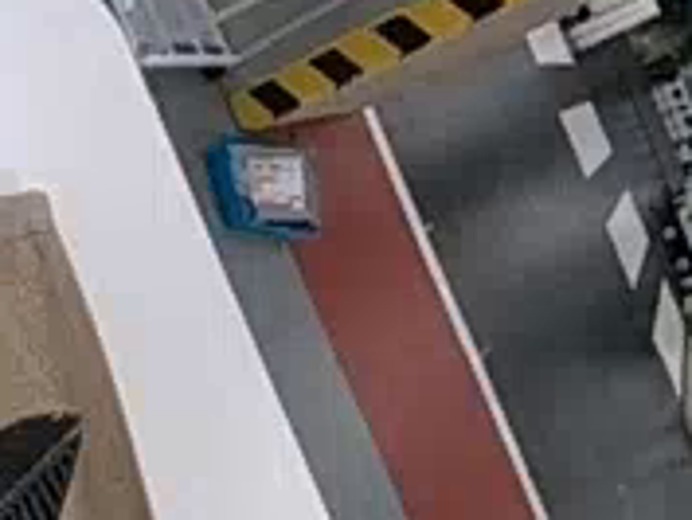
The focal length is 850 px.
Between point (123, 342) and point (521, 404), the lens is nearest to point (123, 342).
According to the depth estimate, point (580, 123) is 709 centimeters from the camera.
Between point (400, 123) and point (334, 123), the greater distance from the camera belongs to point (400, 123).
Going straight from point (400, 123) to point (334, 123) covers 60 centimeters.
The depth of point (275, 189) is 202 centimeters.
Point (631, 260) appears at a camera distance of 676 centimeters.
